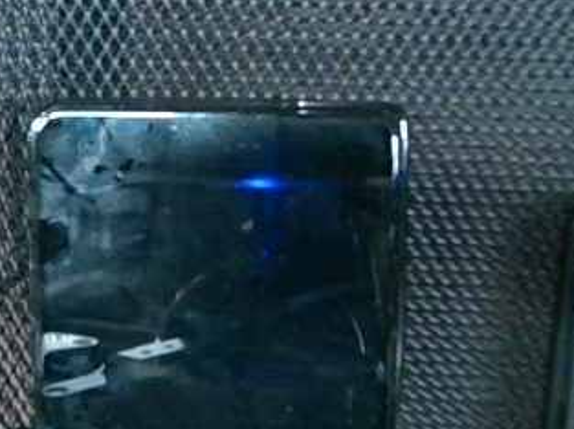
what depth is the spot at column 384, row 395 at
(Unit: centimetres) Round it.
14 centimetres.

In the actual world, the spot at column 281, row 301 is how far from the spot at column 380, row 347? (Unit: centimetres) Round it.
2 centimetres.

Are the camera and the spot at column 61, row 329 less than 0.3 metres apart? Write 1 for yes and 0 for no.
1

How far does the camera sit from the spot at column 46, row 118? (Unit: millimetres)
129 millimetres.

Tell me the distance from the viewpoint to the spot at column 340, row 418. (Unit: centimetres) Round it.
14 centimetres.

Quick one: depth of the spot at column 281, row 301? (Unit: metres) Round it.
0.13 metres.

